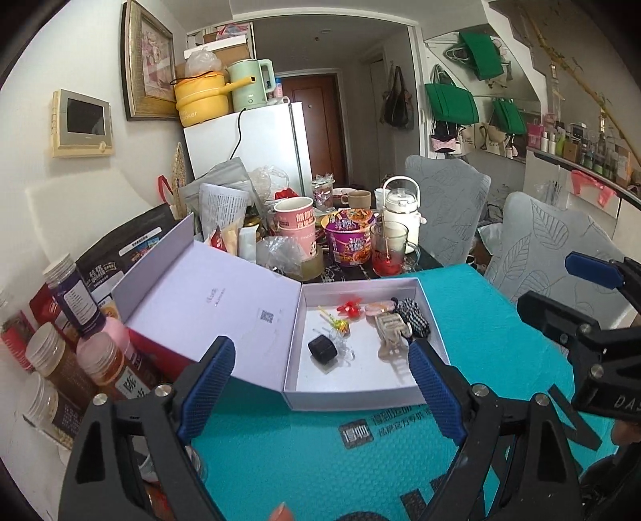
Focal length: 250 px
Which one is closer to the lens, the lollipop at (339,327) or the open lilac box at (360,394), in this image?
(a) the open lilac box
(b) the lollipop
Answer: (a)
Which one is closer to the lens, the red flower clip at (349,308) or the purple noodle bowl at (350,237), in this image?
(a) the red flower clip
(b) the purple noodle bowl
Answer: (a)
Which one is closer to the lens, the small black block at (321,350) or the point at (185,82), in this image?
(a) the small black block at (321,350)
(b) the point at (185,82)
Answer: (a)
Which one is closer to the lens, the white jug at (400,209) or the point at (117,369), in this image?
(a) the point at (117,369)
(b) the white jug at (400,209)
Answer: (a)
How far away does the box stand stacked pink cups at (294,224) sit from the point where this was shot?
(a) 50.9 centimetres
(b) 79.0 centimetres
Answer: (a)
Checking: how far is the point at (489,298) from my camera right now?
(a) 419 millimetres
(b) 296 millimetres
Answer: (a)
